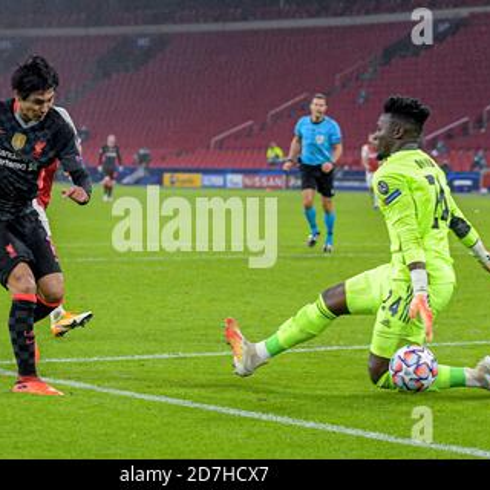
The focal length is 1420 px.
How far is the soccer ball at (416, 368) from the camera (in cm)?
879.7
